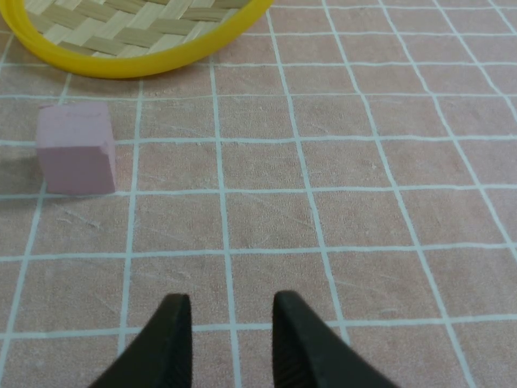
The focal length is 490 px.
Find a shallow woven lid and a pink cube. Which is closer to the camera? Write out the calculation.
Shallow woven lid: at (106, 28), depth ≈ 34.9 cm
Pink cube: at (75, 140), depth ≈ 23.8 cm
Depths: 23.8 < 34.9
Closer to the camera: pink cube
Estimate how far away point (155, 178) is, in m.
0.271
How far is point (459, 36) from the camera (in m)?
0.374
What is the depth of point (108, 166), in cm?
24.8
